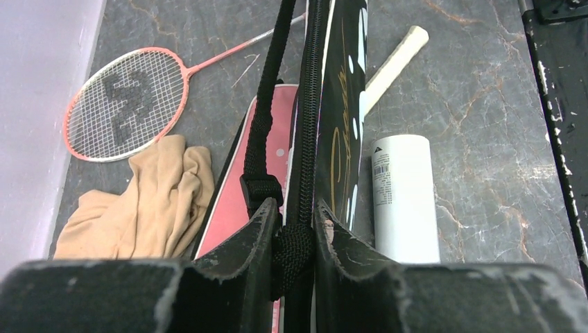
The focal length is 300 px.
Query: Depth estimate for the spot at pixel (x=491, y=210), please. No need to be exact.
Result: Roughly 342 mm.
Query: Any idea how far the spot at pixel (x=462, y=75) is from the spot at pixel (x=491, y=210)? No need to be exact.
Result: Around 178 mm, point to point.
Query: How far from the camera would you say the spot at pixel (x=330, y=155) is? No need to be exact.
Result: Its depth is about 159 mm.
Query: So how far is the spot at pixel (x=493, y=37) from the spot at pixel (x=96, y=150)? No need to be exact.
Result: The distance is about 618 mm.
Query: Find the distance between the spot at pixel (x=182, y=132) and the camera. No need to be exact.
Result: I'd estimate 467 mm.
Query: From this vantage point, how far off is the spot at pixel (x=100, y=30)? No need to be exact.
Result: The camera is 576 mm from the spot at pixel (x=100, y=30).
